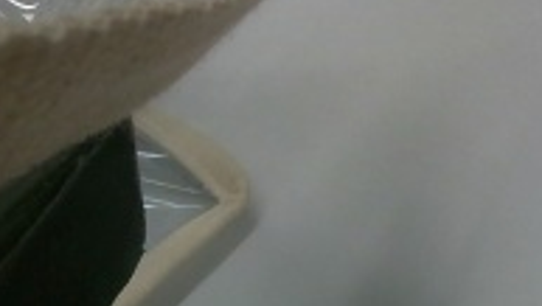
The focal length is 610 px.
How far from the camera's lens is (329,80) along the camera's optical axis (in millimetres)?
221

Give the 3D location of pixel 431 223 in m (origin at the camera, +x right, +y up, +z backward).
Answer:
(0.047, -0.021, -0.178)

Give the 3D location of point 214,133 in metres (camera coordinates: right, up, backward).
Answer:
(-0.017, 0.007, -0.203)

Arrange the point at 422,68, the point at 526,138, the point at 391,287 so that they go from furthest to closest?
the point at 422,68 > the point at 526,138 > the point at 391,287

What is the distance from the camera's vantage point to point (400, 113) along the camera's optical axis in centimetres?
20.9

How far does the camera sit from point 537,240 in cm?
17.4

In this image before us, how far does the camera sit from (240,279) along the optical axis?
0.17 meters

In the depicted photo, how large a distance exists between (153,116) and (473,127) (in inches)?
4.24

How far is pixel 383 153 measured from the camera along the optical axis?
0.20 m

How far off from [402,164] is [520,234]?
4.2cm

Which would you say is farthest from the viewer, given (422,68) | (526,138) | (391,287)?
(422,68)

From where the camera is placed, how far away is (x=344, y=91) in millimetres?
217

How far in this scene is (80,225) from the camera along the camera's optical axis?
0.256 ft

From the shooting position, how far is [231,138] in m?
0.20

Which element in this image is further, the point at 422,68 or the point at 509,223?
the point at 422,68

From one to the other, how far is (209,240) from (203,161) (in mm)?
37

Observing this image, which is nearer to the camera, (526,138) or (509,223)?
(509,223)

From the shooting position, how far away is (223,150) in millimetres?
197

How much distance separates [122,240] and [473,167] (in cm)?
13.4

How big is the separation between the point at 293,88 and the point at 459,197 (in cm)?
7.0

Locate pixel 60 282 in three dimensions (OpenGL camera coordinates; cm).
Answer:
(-2.3, -1.4, -7.5)

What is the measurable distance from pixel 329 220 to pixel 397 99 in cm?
5.9
